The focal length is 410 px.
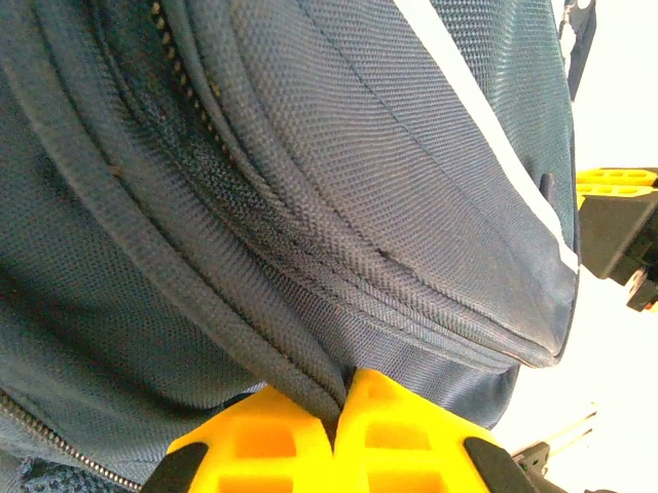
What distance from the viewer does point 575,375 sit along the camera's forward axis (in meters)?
0.590

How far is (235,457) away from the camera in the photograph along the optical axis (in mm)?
59

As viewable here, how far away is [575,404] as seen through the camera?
613 mm

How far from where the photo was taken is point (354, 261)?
0.084 m

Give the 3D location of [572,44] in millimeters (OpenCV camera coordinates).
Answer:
(244, -201, 404)

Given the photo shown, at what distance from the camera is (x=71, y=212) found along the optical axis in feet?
0.242

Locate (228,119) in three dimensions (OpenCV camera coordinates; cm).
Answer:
(-1.6, -2.0, 6.5)

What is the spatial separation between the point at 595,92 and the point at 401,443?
1.783ft

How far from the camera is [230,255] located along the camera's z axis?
76 millimetres

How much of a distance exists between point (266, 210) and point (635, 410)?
2.675 ft

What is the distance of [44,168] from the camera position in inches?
2.76

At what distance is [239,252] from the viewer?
7.7cm

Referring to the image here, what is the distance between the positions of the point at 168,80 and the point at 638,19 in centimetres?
68.1

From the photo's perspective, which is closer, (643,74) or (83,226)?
(83,226)

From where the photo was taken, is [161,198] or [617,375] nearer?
[161,198]

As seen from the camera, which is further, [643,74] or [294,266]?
[643,74]

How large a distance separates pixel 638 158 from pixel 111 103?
2.499 ft

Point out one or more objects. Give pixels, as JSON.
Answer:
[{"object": "backpack", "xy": [308, 154]}]
